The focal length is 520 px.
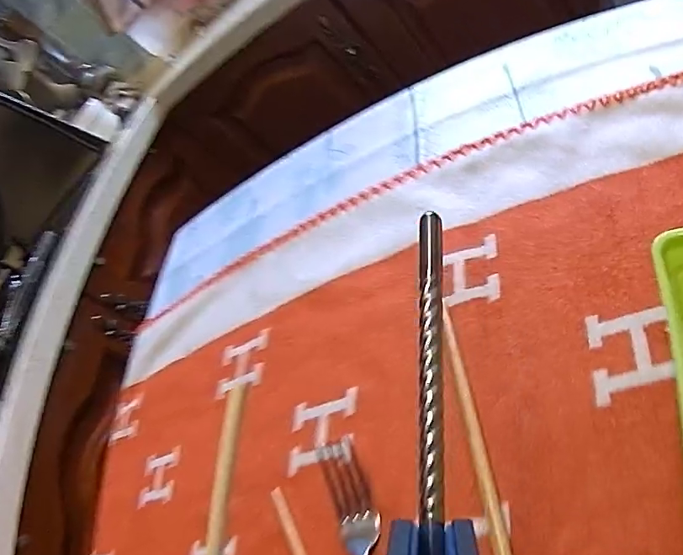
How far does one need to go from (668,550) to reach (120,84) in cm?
113.8

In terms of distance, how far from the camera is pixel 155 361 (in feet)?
1.539

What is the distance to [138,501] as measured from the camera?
0.373m

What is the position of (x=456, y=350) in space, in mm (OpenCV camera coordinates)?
(57, 36, 250)

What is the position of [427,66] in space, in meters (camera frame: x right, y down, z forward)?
(0.125, -0.352, 0.791)

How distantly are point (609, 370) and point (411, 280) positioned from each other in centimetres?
13.3

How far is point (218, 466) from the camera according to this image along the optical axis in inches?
12.72

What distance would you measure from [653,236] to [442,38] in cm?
64.9

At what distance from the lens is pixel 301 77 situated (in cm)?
82.4

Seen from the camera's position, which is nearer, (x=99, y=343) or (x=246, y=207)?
(x=246, y=207)

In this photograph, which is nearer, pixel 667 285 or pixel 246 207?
pixel 667 285

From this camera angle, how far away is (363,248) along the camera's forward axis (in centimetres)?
34.7

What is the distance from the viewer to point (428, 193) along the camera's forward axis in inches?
13.26

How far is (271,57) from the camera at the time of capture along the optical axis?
798 millimetres

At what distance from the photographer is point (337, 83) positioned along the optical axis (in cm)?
82.9

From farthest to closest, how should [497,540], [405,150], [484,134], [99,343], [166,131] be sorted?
[166,131] > [99,343] > [405,150] > [484,134] > [497,540]

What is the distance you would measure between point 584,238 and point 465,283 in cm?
6.8

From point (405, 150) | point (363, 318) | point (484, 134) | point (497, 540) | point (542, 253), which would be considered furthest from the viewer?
point (405, 150)

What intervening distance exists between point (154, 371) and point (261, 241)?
0.156 meters

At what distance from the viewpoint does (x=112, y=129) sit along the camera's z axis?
0.882 meters

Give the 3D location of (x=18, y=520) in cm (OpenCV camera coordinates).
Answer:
(-35.5, 22.3, 42.3)

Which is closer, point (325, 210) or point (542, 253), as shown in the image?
point (542, 253)

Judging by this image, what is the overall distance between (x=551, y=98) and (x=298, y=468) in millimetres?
293
